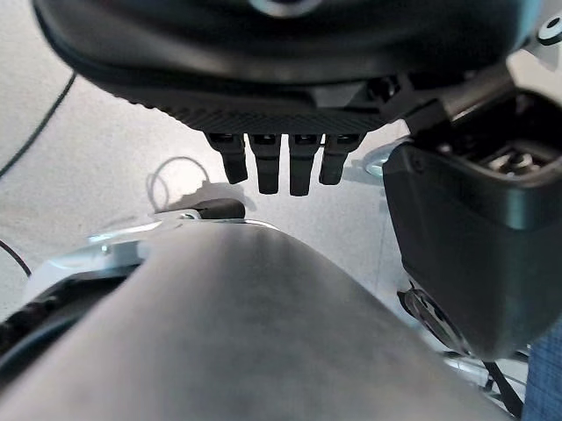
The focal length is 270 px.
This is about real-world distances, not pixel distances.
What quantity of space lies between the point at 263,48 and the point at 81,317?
0.099 metres

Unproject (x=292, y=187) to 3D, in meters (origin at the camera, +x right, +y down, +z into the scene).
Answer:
(0.000, -0.021, 0.165)

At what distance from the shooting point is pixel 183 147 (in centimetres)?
60.2

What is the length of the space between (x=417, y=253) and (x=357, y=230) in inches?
23.82

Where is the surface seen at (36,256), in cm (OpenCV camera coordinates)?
(-53.7, 7.7, 55.2)

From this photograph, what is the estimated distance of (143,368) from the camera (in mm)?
66

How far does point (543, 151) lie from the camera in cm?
4.5

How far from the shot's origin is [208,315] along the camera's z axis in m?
0.086

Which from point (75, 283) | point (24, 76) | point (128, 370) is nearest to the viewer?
point (128, 370)

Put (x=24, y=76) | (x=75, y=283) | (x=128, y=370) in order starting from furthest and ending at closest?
(x=24, y=76), (x=75, y=283), (x=128, y=370)

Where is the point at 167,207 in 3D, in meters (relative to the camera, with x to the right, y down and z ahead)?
(-0.281, -0.028, 0.592)

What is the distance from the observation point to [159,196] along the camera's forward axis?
58.4cm

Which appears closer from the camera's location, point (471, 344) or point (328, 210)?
point (471, 344)

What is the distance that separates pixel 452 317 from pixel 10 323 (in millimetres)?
137

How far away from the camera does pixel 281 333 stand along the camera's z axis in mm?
84

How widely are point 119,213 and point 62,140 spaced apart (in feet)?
0.587

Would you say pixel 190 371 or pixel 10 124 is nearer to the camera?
pixel 190 371

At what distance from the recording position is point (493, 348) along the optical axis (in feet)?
0.222

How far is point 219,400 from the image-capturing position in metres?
0.061

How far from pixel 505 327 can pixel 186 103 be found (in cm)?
9.0

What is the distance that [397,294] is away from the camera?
720 mm

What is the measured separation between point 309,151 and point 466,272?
0.091 m
